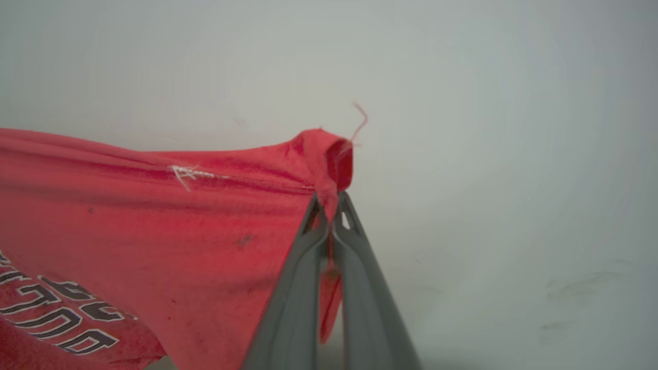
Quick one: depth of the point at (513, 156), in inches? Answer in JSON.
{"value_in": 10.1}
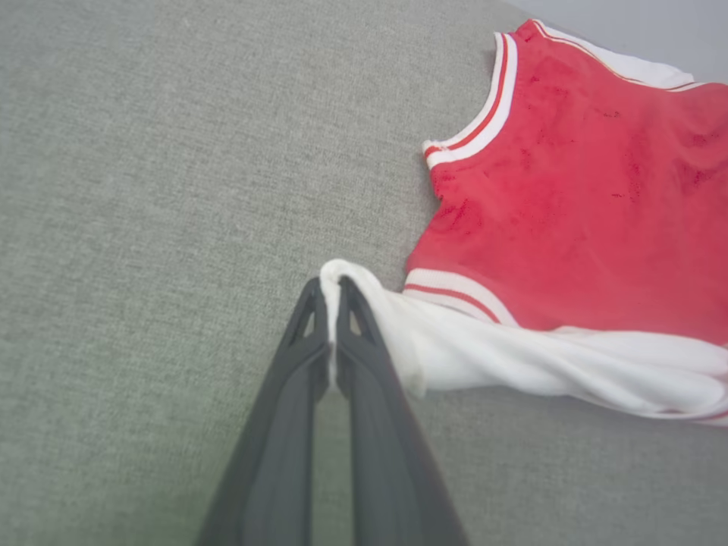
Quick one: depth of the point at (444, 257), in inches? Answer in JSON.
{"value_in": 6.5}
